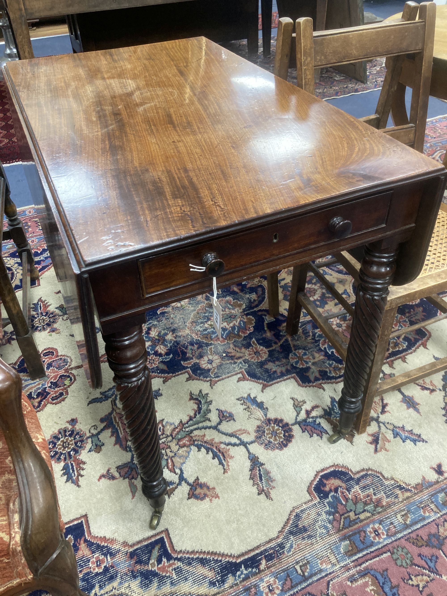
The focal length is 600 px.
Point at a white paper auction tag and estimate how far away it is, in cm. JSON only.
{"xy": [213, 302], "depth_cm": 104.4}
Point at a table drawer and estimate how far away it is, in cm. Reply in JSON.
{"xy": [262, 244], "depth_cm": 102.4}
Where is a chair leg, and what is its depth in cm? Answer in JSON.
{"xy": [375, 371], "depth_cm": 140.1}
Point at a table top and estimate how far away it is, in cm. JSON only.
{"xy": [189, 145], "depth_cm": 113.2}
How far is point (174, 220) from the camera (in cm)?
95.5
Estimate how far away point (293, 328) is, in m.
1.794
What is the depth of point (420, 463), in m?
1.448
